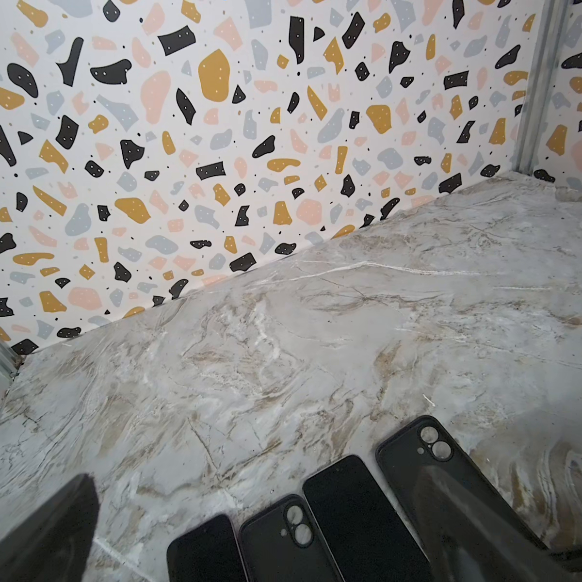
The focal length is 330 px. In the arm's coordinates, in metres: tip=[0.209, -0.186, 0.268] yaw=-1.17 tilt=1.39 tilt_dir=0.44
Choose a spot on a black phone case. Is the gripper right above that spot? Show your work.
Black phone case: pixel (398, 459)
Going straight down, the gripper lands: below the picture
Error right in the picture ≈ 0.103 m
Error up in the picture ≈ 0.136 m
Picture right, in the arm's axes = (cos(yaw), sin(yaw)) = (cos(-1.17), sin(-1.17)) = (0.390, -0.921)
Picture up, in the arm's axes = (-sin(yaw), cos(yaw)) = (0.921, 0.390)
Move = error right * picture right + error up * picture up = 0.103 * (0.390, -0.921) + 0.136 * (0.921, 0.390) = (0.165, -0.042) m
Target = tip + move = (0.209, -0.186) + (0.165, -0.042) = (0.374, -0.228) m
Length of the move = sqrt(0.165^2 + (-0.042)^2) = 0.170 m
Lined up (within 0.02 m)? 0.170 >= 0.02, so no
